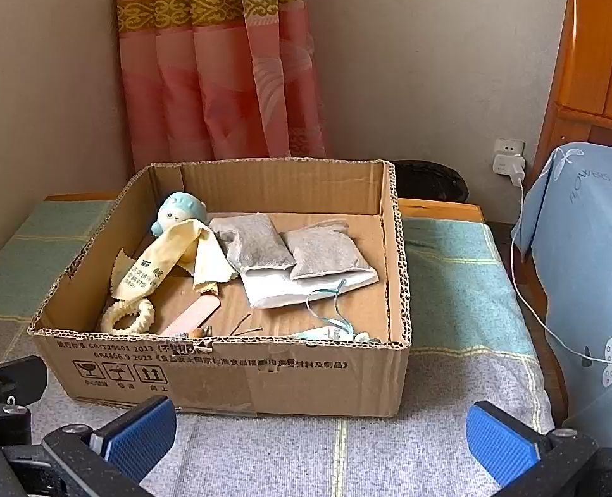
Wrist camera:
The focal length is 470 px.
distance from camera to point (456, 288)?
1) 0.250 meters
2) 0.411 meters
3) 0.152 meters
2)
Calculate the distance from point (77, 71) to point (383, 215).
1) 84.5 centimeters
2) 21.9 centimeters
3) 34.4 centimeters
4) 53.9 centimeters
4)
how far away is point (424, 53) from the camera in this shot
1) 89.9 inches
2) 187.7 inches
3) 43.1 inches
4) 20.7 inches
3)
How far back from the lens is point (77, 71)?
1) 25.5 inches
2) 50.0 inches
1)
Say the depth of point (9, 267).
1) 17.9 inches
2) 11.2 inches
1)
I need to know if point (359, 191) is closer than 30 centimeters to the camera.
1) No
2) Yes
1)
